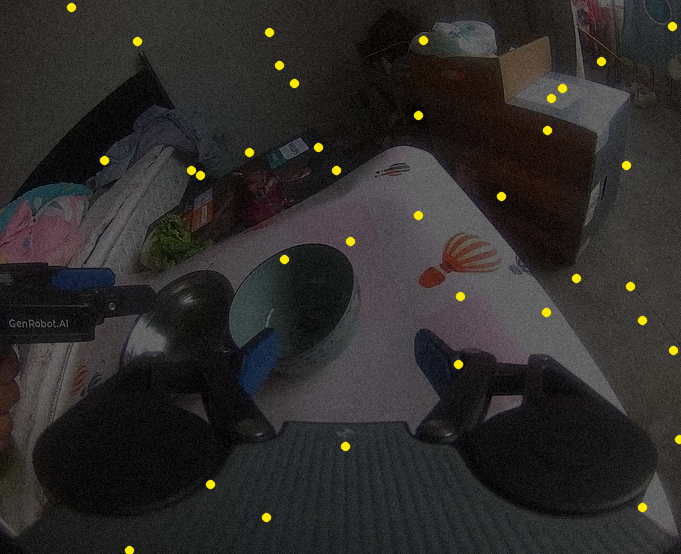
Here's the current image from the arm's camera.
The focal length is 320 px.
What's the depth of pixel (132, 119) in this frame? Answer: 134.4 centimetres
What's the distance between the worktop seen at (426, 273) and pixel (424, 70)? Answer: 71.1 centimetres
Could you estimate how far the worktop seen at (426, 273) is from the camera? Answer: 28.2 centimetres
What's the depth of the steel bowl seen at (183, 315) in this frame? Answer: 32.5 centimetres
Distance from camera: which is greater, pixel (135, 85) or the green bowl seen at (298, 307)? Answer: pixel (135, 85)
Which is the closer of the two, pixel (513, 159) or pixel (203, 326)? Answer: pixel (203, 326)
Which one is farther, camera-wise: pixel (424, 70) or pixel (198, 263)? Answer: pixel (424, 70)
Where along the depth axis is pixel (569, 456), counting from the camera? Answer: 3.9 centimetres
